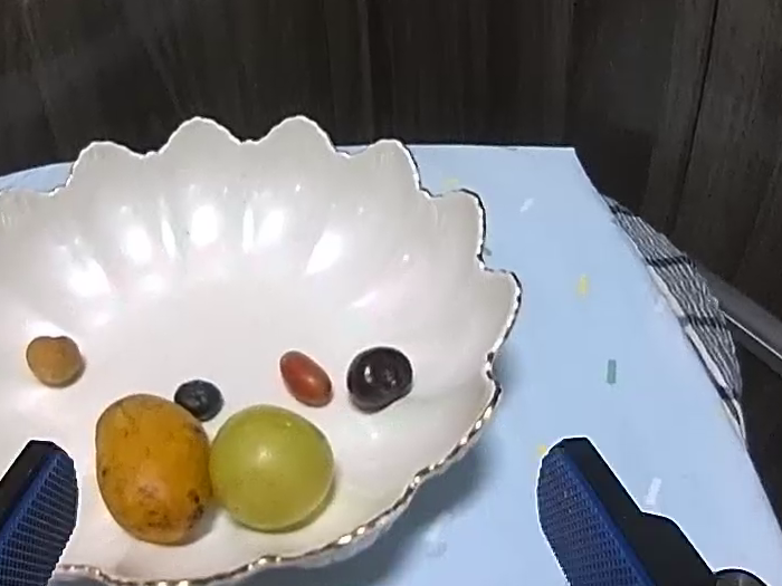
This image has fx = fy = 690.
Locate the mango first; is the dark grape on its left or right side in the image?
right
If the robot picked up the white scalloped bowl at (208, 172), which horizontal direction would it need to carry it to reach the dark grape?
right
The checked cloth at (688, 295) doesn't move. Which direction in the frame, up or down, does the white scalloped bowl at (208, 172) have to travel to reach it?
down
